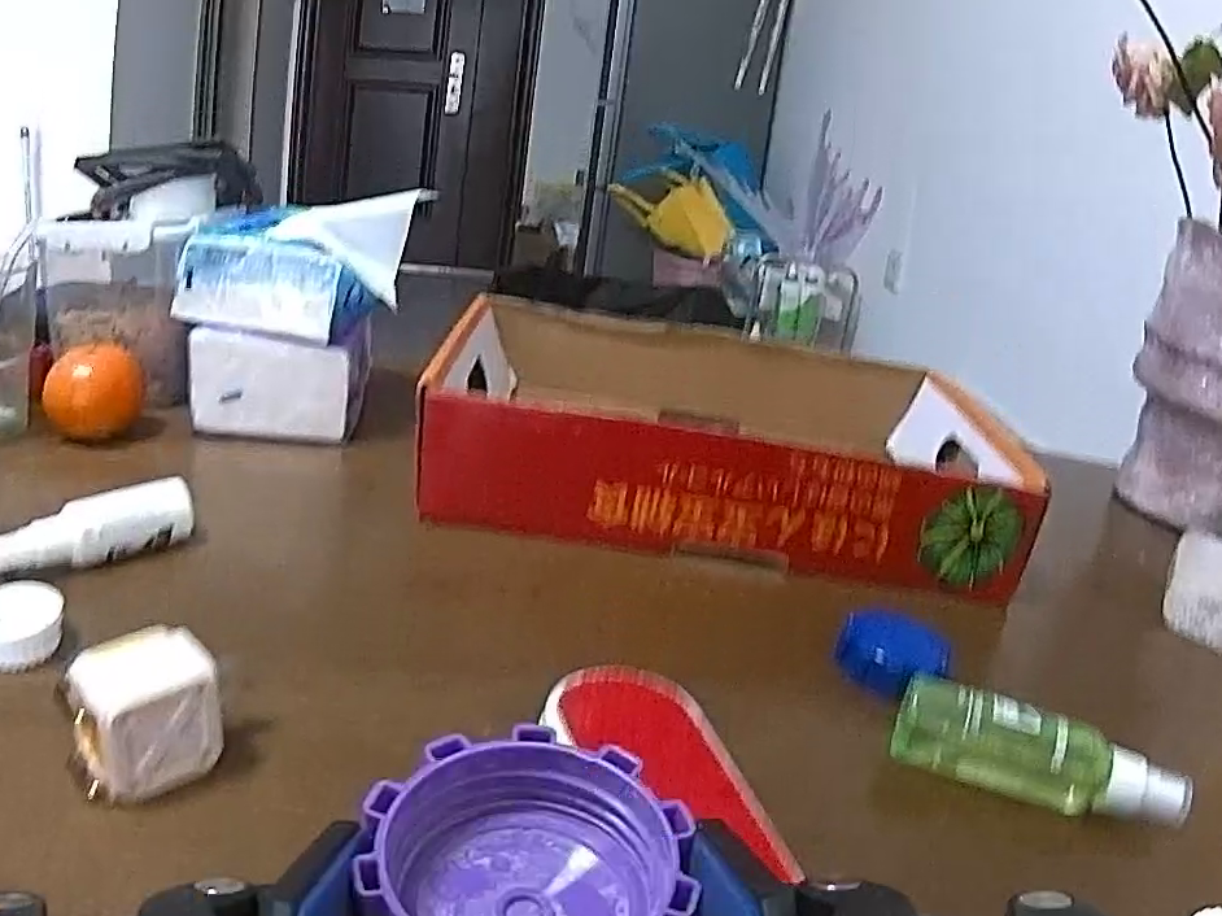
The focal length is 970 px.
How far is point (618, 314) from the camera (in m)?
1.661
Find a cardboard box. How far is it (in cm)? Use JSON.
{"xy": [583, 427], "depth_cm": 45.1}
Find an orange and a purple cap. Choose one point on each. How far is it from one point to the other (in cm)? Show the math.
Orange: at (92, 392), depth ≈ 51.7 cm
Purple cap: at (524, 877), depth ≈ 15.2 cm
Gap in the image plane ≈ 30.5 cm
Depth gap = 51.7 - 15.2 = 36.5 cm
Straight-line distance = √(gap in the image plane² + depth gap²) = √(30.5² + 36.5²) = 47.6 cm
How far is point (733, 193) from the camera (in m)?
2.351
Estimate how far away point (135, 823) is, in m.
0.281
